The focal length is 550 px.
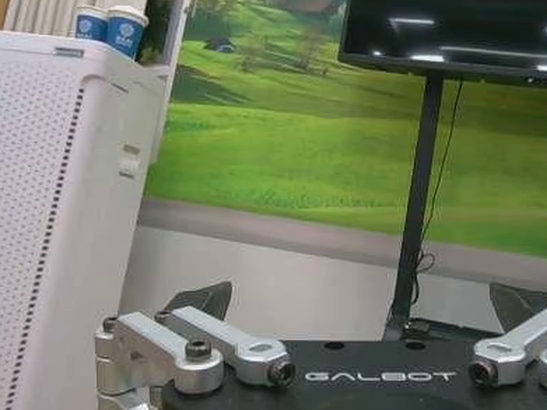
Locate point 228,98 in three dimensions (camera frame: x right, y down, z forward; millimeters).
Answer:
(-126, -306, 1577)

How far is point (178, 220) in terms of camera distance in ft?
5.211

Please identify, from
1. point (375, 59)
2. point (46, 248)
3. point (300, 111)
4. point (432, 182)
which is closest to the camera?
point (46, 248)

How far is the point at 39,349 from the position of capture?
3.736 feet

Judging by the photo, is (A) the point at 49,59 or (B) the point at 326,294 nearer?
(A) the point at 49,59

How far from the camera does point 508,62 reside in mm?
1121

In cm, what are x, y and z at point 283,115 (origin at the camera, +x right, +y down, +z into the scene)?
(2.9, -25.1, 152.5)

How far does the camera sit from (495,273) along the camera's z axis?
1.328 meters

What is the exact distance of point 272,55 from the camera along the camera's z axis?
5.085 feet

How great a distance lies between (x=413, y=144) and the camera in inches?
55.65

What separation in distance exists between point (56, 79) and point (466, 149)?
3.189ft

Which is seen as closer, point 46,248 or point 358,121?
point 46,248

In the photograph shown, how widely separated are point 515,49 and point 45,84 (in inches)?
39.10

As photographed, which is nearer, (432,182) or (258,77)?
(432,182)

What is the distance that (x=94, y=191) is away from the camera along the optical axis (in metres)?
1.203

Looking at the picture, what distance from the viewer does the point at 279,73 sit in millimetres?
1539

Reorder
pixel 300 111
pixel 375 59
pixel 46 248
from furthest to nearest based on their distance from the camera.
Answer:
1. pixel 300 111
2. pixel 375 59
3. pixel 46 248

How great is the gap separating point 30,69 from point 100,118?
176 millimetres

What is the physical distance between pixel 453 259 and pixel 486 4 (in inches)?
24.48

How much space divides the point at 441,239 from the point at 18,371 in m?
0.972

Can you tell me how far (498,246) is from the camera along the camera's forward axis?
133.1 centimetres

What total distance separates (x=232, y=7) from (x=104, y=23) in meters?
0.433

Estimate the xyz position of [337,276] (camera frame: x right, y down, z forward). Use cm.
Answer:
(17.0, 18.6, 144.5)
